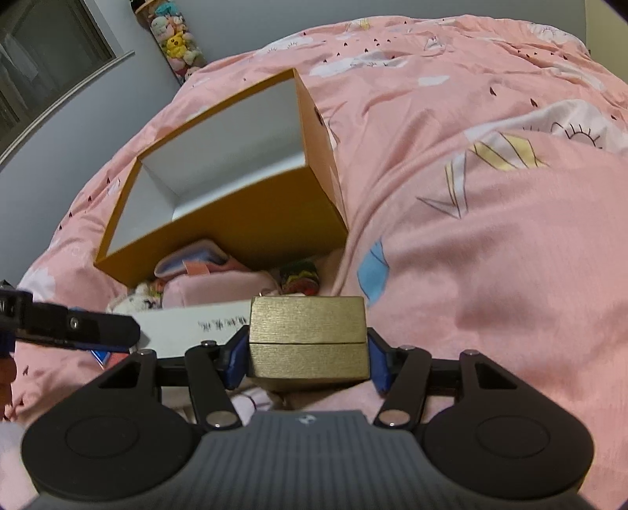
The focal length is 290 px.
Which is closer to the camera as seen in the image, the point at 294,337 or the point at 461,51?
the point at 294,337

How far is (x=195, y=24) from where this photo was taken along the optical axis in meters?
1.528

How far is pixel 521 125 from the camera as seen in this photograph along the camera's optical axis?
214 millimetres

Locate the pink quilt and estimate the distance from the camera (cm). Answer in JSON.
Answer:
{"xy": [491, 235], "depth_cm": 12.9}

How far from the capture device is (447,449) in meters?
0.045

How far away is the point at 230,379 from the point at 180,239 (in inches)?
8.48

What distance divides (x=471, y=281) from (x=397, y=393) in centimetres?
8.6

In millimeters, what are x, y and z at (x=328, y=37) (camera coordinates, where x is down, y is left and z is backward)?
(-860, -76, -866)

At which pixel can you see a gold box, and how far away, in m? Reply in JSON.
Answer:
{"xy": [308, 341], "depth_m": 0.123}

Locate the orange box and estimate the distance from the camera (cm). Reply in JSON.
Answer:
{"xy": [236, 232], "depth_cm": 27.1}

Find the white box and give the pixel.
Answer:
(192, 328)

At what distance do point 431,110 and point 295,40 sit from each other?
3.358 ft

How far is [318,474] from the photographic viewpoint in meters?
0.042

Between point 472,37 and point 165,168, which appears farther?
point 472,37

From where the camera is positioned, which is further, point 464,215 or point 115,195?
point 115,195

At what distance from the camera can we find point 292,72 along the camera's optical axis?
1.055ft

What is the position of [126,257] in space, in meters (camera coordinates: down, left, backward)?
(-0.009, 0.205, -0.288)

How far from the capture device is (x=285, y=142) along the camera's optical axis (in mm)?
423

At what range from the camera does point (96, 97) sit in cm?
121.5

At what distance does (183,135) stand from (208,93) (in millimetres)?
314

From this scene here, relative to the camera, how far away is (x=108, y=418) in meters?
0.048
